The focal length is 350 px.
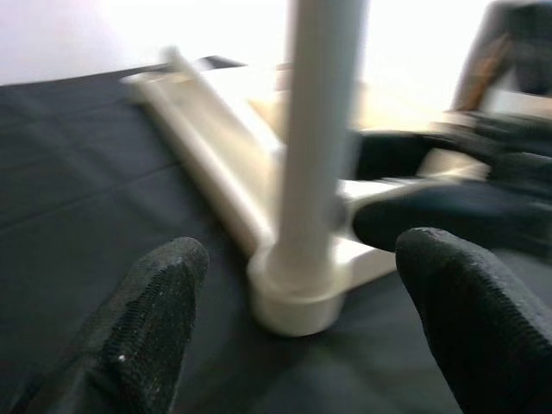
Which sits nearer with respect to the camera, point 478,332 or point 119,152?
point 478,332

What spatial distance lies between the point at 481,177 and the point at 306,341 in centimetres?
13.2

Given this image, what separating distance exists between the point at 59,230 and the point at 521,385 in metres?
0.309

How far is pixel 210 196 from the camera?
0.326m

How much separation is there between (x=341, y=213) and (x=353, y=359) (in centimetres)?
9.0

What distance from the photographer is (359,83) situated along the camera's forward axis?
141 mm

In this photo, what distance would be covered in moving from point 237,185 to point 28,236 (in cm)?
16.8

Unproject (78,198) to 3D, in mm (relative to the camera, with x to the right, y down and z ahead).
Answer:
(-179, -6, 315)

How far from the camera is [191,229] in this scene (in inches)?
11.27

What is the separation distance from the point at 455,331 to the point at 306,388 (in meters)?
0.134

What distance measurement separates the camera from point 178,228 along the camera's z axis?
0.945 feet

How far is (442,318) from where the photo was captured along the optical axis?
7.8 centimetres

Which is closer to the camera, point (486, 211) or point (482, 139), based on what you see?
point (486, 211)

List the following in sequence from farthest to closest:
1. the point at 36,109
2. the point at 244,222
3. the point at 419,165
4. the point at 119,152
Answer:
the point at 36,109
the point at 119,152
the point at 244,222
the point at 419,165

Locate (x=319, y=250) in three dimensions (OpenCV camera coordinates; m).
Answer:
(0.023, 0.023, 0.181)

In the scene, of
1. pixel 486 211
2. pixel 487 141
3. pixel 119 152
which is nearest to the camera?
pixel 486 211

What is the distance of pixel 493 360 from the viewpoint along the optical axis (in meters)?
0.063

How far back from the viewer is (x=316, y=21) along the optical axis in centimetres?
12.7

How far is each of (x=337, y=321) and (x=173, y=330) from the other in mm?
165

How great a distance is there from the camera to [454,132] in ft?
0.567

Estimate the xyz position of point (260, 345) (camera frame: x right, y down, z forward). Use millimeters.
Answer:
(-9, 83, 205)

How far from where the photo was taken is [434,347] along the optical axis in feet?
0.266
